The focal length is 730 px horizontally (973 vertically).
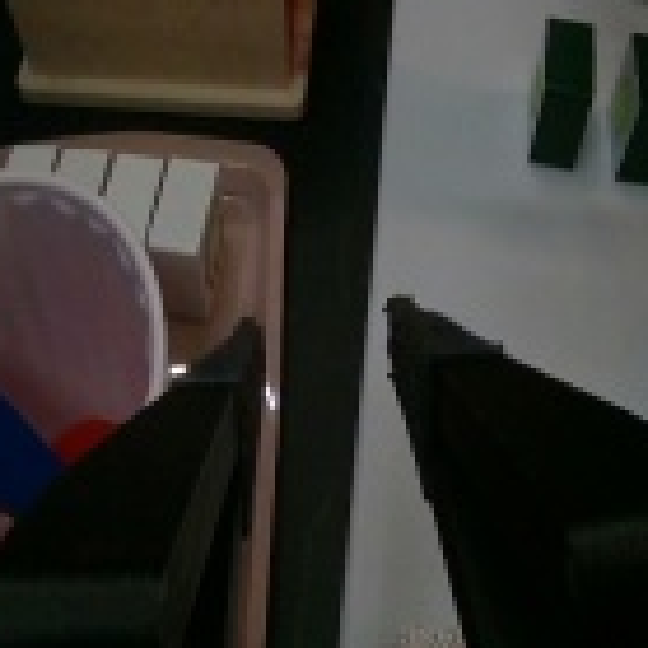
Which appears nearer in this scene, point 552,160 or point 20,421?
point 20,421

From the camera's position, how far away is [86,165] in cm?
28.4

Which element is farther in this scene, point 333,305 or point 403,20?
point 403,20

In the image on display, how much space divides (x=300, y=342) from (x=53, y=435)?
97mm

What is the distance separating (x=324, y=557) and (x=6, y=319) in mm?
120

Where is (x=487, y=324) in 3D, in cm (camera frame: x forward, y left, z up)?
(29.1, -6.4, 0.0)

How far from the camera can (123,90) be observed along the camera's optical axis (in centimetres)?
34.1

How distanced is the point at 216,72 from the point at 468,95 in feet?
0.387

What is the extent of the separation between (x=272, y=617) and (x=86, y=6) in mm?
208

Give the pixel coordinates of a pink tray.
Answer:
(263, 482)

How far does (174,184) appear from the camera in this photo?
0.278m

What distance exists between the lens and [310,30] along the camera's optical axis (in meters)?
0.348

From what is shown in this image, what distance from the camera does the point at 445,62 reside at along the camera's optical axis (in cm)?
34.8

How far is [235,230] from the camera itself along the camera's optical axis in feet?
1.023

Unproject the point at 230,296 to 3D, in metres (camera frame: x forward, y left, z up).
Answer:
(0.299, 0.038, 0.009)

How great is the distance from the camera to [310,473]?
0.892ft

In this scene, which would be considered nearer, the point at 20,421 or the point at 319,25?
the point at 20,421

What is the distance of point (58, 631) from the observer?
0.234 feet
